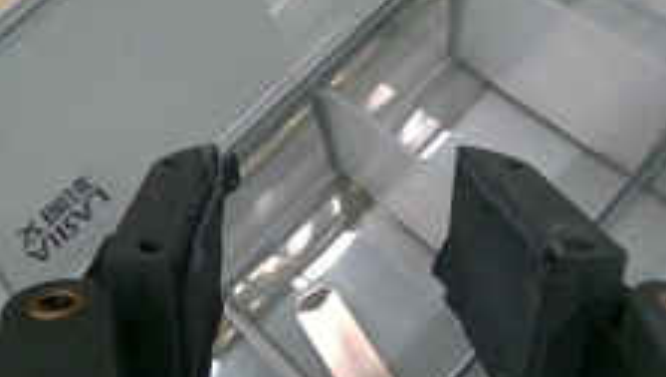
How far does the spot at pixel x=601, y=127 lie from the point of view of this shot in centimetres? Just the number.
16.3
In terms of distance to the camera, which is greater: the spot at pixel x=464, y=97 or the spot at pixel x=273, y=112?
spot at pixel x=464, y=97
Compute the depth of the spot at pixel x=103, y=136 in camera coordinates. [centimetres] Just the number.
18.9
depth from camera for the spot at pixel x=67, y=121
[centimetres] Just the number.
19.4
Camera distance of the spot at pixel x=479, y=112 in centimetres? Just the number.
18.3
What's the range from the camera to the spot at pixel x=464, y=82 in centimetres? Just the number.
18.7
